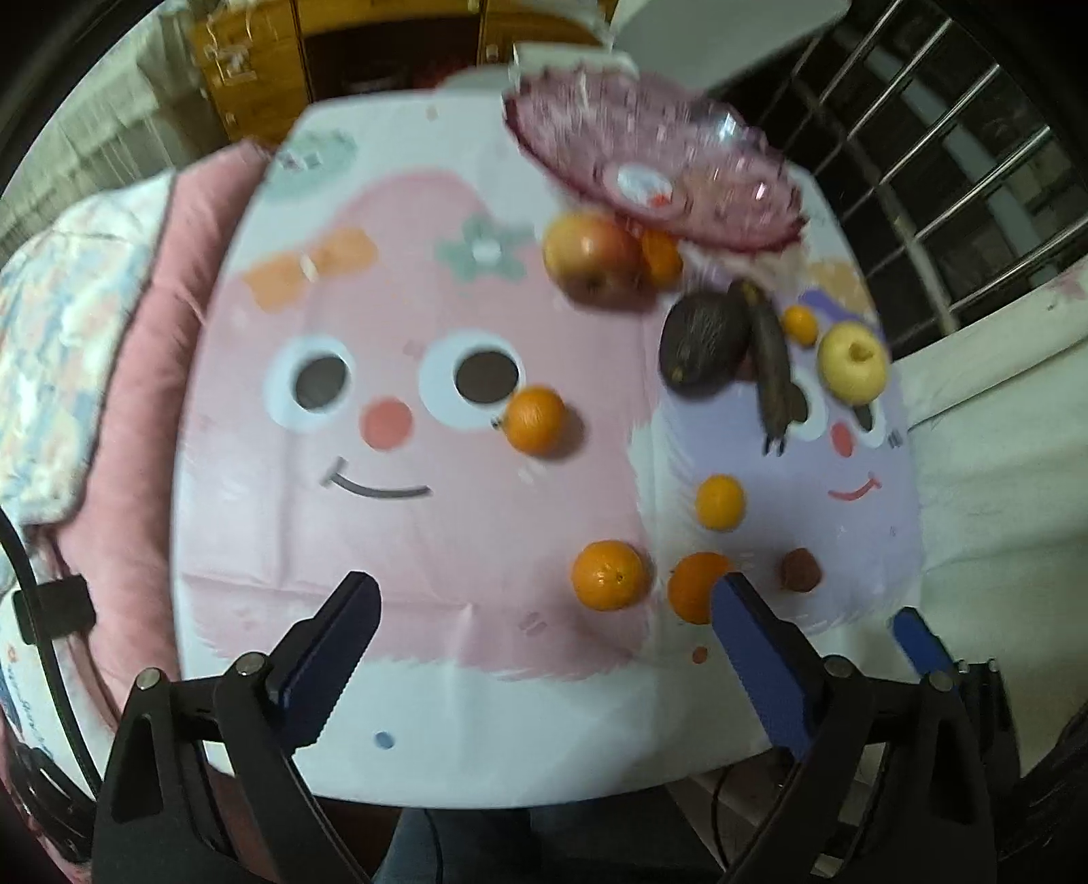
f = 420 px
Is a gripper opening of 2.6 centimeters too small to fit around the orange seen at (610, 578)?
Yes.
Would a person carrying the cartoon-print cloth seen at (387, 299) over to the dark avocado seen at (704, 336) have to move it toward the right or the left side of the photo?
Right.
Pretend the robot grabs the orange seen at (610, 578) and brings it to the cartoon-print cloth seen at (387, 299). Does the gripper carry it left or right in the frame?
Left.
Which direction in the image, down or up, should the orange seen at (610, 578) be moved toward the cartoon-print cloth seen at (387, 299)?
Up.
Considering only the image's vertical axis, to reach the orange seen at (610, 578), which way does the dark avocado need to move?
Down.
